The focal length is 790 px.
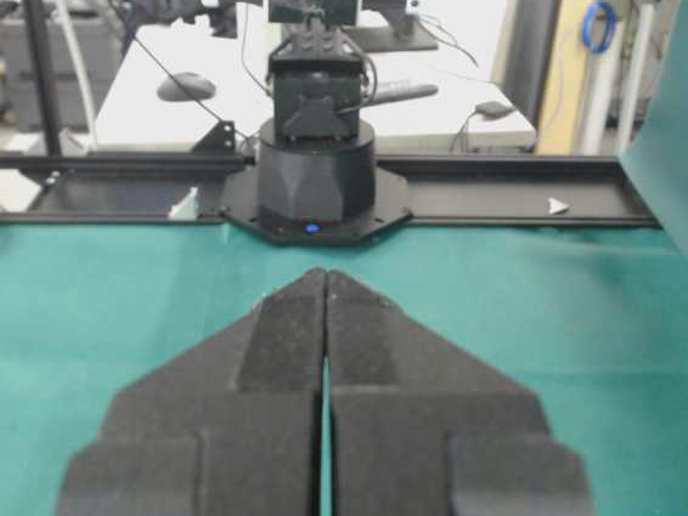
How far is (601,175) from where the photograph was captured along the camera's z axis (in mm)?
953

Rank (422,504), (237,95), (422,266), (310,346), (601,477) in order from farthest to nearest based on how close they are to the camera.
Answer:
(237,95) → (422,266) → (601,477) → (310,346) → (422,504)

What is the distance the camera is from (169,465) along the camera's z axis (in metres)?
0.080

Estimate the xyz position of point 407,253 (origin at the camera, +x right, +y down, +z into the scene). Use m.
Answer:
(0.062, -0.005, 0.776)

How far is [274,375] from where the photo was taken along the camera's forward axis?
0.101 m

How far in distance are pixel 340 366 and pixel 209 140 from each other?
0.883m

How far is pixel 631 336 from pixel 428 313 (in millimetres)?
168

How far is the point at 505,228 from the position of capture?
0.823 metres

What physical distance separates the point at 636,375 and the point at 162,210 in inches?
19.62

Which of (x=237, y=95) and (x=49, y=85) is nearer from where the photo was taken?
(x=49, y=85)

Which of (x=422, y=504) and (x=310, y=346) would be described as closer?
(x=422, y=504)

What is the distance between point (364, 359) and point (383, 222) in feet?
2.275

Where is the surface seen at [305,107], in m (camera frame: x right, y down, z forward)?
(-0.036, -0.142, 0.748)

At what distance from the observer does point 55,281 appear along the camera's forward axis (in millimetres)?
711

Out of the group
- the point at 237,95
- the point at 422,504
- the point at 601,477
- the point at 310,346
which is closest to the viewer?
the point at 422,504

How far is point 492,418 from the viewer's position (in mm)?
90

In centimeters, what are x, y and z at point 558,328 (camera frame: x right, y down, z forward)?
(18.0, 5.9, 66.9)

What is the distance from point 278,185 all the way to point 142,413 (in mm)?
706

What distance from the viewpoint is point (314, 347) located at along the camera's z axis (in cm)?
11.6

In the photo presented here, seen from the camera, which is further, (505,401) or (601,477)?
(601,477)

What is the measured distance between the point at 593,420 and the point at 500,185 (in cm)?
41.1

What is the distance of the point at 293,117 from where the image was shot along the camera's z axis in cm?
75.4

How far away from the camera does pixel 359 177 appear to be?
0.790 m
